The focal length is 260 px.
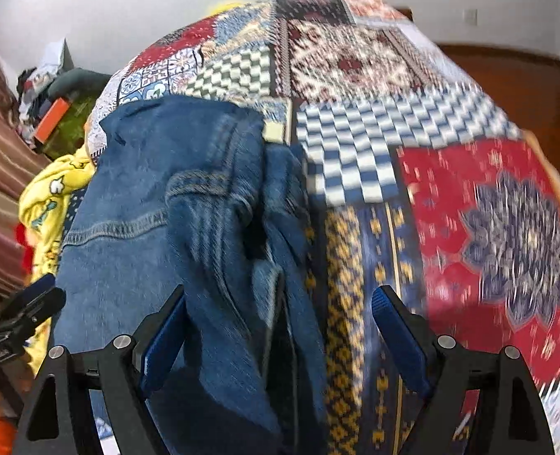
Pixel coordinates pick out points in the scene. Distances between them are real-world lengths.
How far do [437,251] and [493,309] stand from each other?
5.8 cm

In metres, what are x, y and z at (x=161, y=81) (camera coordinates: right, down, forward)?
(-0.250, -0.304, 0.430)

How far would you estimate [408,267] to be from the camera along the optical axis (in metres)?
0.155

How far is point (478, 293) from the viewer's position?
0.396 feet

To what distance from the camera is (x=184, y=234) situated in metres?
0.110

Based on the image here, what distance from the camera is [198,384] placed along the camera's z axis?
3.54 inches

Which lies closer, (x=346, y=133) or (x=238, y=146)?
(x=238, y=146)

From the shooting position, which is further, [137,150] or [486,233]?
[137,150]

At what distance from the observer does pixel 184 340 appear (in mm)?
94

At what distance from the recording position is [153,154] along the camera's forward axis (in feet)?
0.535

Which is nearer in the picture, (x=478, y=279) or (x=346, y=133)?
(x=478, y=279)

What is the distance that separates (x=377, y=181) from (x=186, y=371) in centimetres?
18.7

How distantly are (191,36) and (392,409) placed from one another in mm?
697

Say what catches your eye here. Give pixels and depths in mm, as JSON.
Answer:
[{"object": "bed", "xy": [476, 219], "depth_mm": 139}]

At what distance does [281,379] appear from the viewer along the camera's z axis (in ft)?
0.389

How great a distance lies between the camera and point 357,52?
0.303 metres

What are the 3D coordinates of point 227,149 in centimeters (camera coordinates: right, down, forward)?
(-2.9, -4.3, 13.5)

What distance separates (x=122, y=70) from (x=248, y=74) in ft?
1.509
